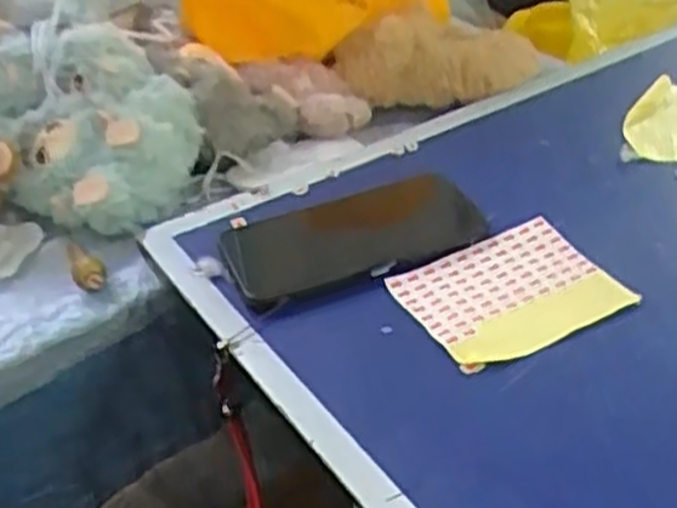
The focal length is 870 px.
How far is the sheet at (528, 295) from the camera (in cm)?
53.6
